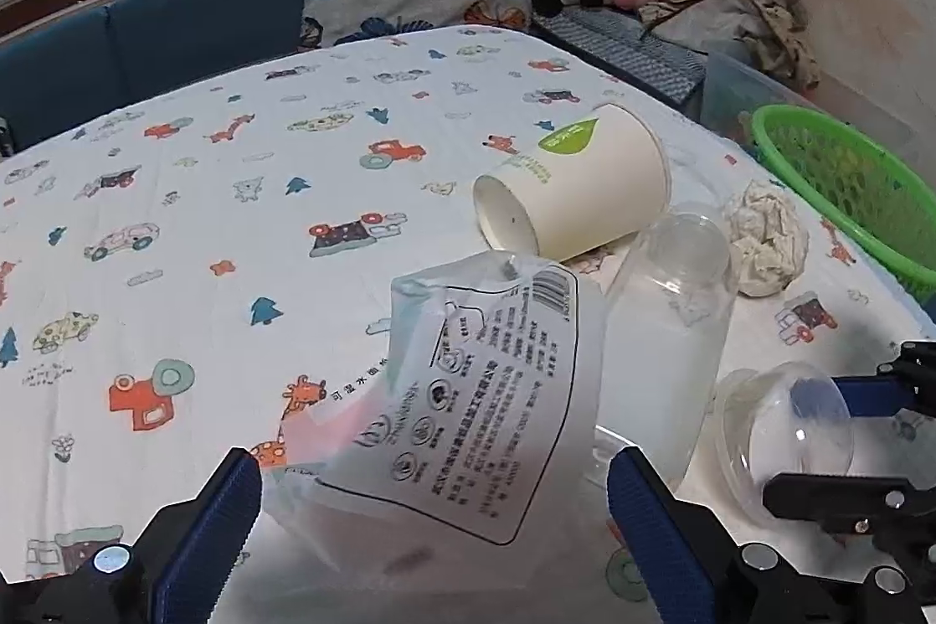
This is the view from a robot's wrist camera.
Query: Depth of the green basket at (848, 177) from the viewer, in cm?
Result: Approximately 43.8 centimetres.
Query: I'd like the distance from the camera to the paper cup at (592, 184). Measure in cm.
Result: I'd estimate 22.2 centimetres.
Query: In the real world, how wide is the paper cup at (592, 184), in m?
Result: It measures about 0.058 metres.
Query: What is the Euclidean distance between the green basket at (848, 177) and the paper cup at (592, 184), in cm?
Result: About 47.8 centimetres, straight-line.
